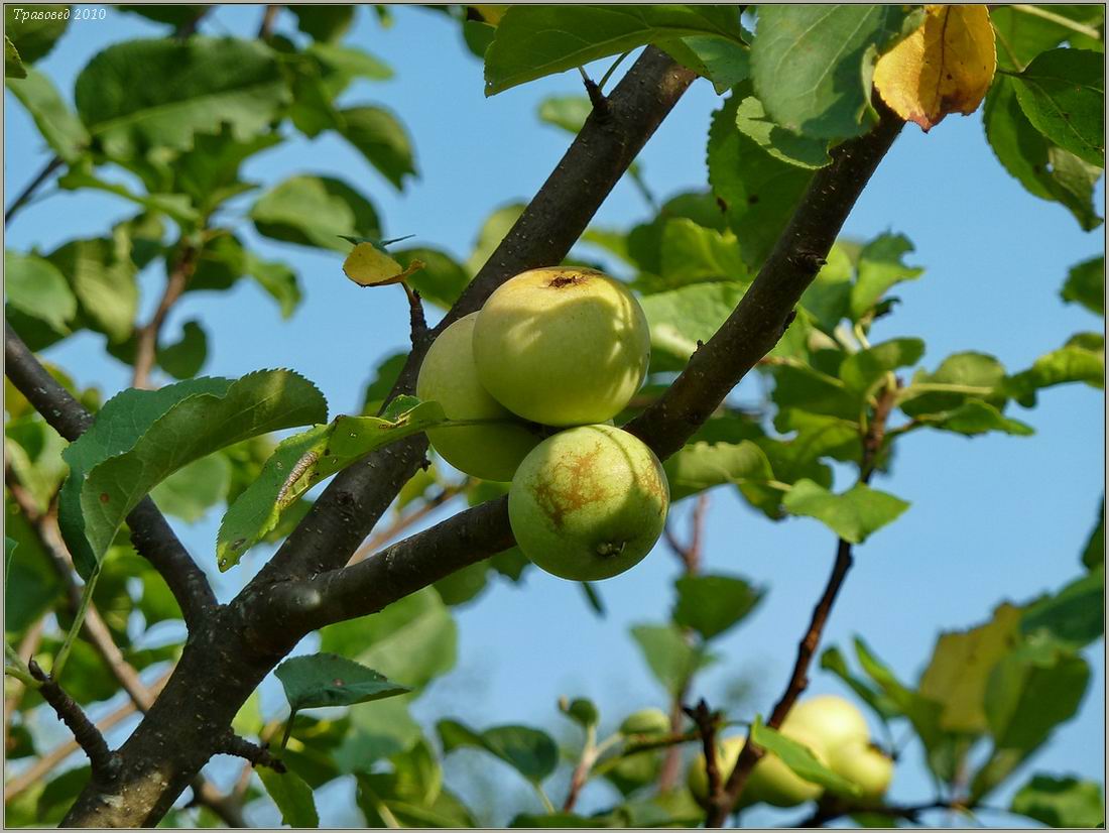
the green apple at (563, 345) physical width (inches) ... 2.3
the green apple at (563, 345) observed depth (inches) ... 23.8
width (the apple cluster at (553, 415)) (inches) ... 2.8
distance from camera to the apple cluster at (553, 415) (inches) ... 24.3
